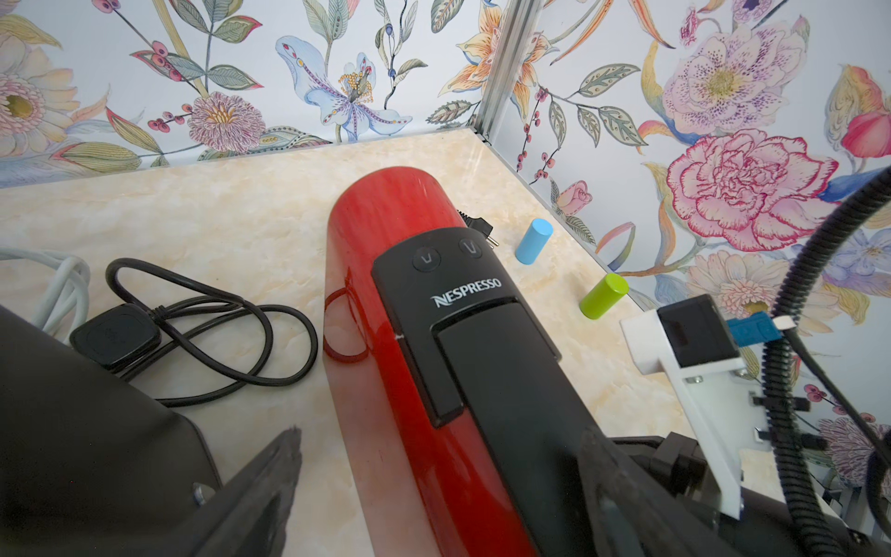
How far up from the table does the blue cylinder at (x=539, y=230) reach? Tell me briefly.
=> I'd say 2.3 inches.
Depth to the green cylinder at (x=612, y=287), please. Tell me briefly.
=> Around 14.7 inches.
